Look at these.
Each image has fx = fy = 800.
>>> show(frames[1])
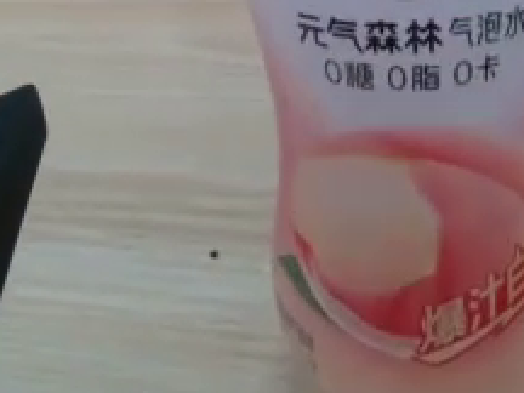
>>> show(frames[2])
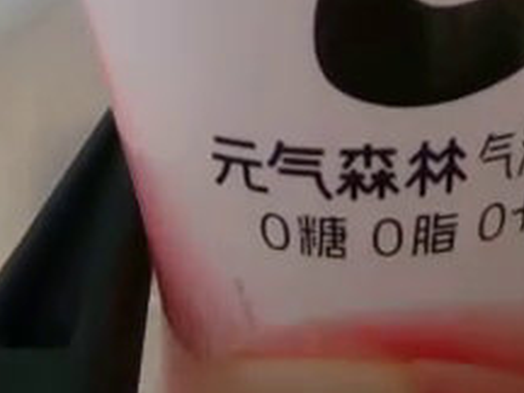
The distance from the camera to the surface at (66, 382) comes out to 3 in.
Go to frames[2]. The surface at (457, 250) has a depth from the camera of 3 in.
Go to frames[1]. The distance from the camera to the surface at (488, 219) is 5 in.
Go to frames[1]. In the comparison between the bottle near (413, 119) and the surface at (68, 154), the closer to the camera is the bottle near (413, 119).
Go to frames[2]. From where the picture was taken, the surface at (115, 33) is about 3 in away.
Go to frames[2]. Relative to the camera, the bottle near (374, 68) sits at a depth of 3 in.
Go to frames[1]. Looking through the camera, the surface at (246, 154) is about 11 in away.
